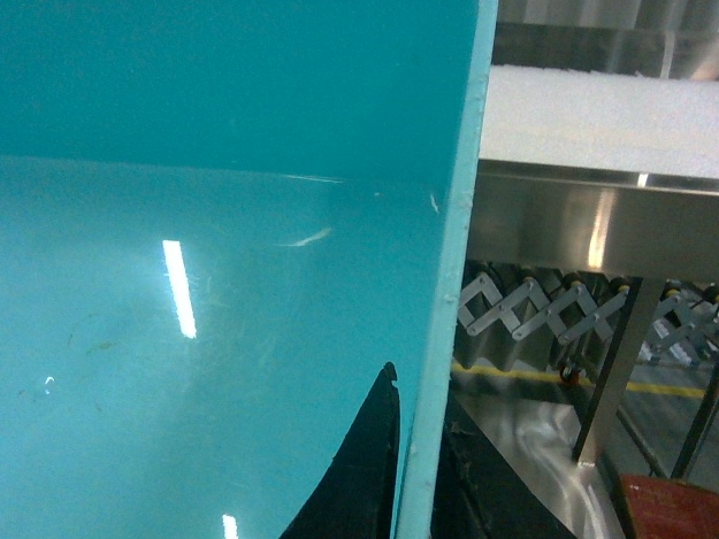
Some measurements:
Between pixel (362, 239) and pixel (616, 475), the greater distance from the camera belongs to pixel (616, 475).
Pixel (690, 511) lies at roughly 97.3 centimeters from the camera.
Of pixel (312, 194) and pixel (108, 498), the more distant from the viewpoint is pixel (312, 194).
From the lens, pixel (327, 316) is about 17.2 centimeters away.
The camera's distance to pixel (270, 217) comes out to 18.8 centimeters.
